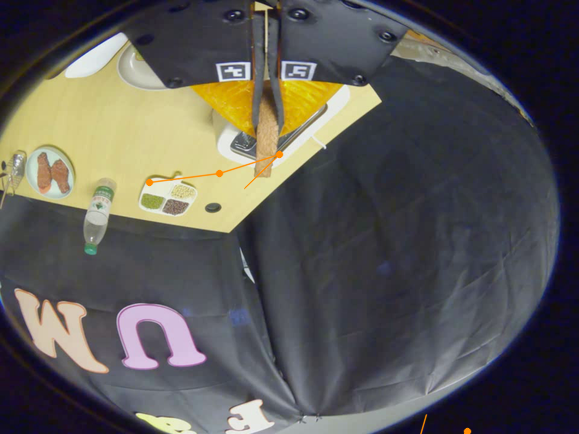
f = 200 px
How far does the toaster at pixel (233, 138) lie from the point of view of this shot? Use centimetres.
24.4
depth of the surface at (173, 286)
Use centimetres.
56.4
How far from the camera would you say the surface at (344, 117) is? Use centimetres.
43.4
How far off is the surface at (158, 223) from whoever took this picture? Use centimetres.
66.0
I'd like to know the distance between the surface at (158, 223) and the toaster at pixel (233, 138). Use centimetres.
62.4
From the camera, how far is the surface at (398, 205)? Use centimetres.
60.4
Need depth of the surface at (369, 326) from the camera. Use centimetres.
54.5
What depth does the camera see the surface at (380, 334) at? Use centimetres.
51.1
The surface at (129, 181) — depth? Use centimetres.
39.3
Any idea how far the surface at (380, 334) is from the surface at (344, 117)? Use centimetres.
77.8
